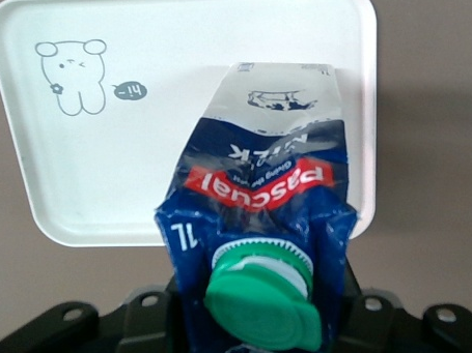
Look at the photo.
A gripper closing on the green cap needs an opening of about 2.9 cm.
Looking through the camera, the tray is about 33.8 cm away.
